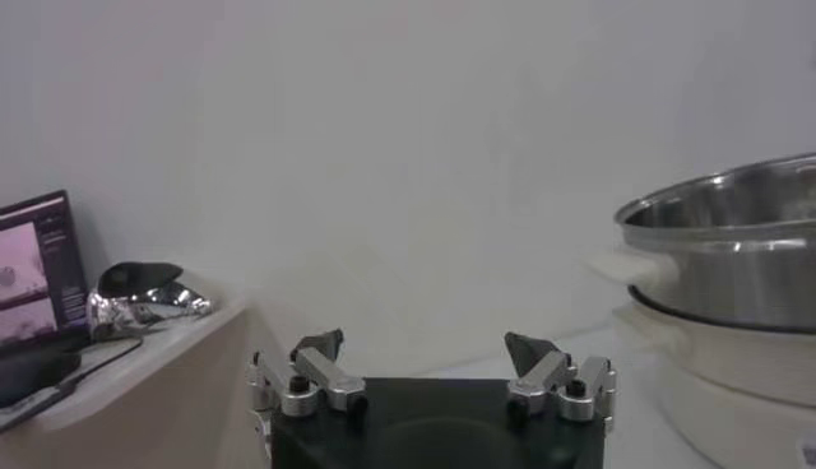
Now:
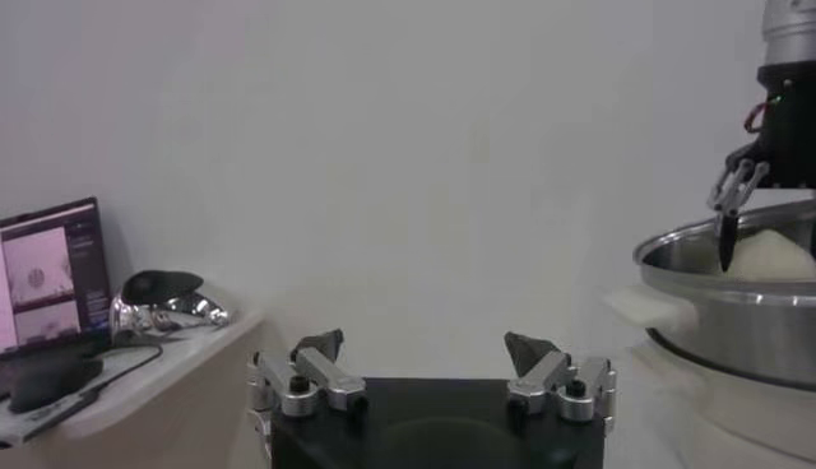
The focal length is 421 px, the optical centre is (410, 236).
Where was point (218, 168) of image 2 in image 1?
[192, 155]
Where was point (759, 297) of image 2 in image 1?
[737, 245]
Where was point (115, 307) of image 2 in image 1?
[92, 302]
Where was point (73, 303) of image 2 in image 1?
[47, 301]
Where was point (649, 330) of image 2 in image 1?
[630, 289]
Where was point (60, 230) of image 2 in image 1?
[29, 225]
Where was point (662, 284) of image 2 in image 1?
[643, 242]
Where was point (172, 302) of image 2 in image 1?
[152, 293]
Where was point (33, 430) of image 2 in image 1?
[7, 422]
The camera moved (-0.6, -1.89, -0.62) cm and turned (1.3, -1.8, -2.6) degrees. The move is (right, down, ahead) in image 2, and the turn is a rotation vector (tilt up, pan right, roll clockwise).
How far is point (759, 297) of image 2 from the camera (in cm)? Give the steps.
In image 1: (737, 245)
Lens distortion: small
With the camera's turn undone = (737, 245) rotated by (-1.3, 1.8, 2.6) degrees = (758, 270)
Shift in y = 270 − 297 = -27 px
Pixels from centre = 270 − 236 = 34 px
Depth = (focal length × move down − pixels from centre × move ahead) / shift = (421 × (-1.89) − 34 × (-0.62)) / (-27) = (-795.69 − (-21.08)) / (-27) = -774.61 / (-27) = 28.7 cm
